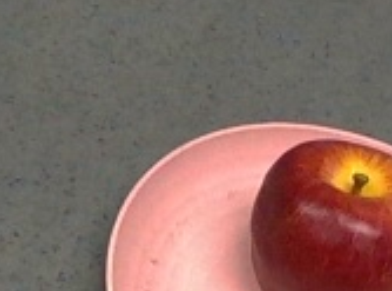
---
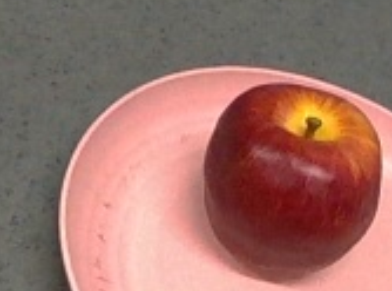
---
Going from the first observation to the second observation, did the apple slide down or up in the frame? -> up
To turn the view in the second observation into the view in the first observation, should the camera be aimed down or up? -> up
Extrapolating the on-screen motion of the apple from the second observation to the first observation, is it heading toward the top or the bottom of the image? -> the bottom
